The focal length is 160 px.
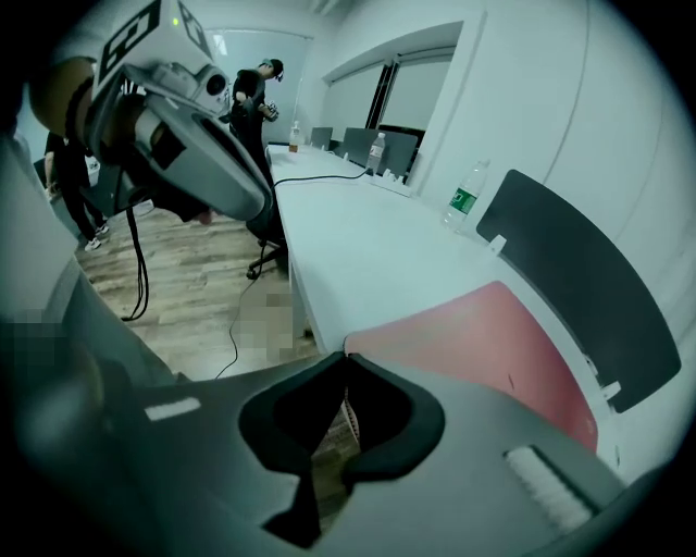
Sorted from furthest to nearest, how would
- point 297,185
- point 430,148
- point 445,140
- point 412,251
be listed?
1. point 430,148
2. point 445,140
3. point 297,185
4. point 412,251

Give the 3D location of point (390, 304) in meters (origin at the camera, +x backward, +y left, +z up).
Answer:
(-0.178, -0.048, -0.034)

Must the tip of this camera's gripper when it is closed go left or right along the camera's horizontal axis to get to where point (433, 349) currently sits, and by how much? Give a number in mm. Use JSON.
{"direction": "right", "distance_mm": 92}

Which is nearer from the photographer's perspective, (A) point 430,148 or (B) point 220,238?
(A) point 430,148

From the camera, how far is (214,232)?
1.329 metres

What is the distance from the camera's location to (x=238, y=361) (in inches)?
27.13

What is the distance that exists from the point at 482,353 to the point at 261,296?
1116mm

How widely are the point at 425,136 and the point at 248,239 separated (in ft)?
5.030

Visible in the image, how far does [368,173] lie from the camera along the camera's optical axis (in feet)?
1.964

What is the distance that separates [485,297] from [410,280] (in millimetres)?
151

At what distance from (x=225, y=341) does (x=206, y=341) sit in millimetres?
118

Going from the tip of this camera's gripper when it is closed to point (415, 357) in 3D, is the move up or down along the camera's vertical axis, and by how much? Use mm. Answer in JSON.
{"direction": "down", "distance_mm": 24}

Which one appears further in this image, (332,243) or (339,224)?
(339,224)

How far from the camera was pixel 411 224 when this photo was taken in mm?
377

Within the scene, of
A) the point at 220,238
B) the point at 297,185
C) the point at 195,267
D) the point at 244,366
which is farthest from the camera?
the point at 220,238

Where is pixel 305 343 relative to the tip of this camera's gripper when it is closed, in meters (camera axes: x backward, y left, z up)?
(-0.750, 0.229, -0.333)

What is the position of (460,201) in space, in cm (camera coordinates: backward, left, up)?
(-37.7, -30.9, 19.7)

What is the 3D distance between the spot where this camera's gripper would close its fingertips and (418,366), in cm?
8.1

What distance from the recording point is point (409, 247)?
0.286 metres

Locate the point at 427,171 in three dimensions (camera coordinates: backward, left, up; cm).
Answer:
(-67.0, -38.7, 49.3)

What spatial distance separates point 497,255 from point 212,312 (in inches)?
54.44

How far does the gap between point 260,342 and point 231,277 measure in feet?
1.803

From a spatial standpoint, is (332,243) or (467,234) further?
(467,234)

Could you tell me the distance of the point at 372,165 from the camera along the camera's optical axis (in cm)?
79.6

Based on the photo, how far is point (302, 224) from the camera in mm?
261

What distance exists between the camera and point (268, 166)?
60.1cm

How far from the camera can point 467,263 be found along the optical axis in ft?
0.994
